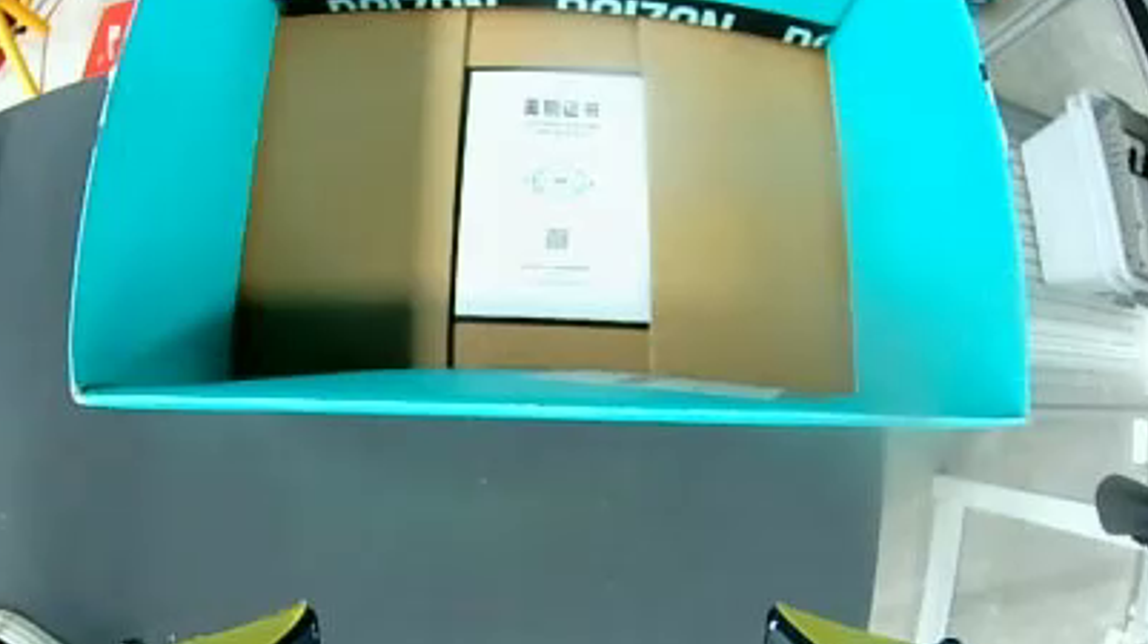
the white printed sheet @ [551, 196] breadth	11.5cm.
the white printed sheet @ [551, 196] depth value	34.9cm.
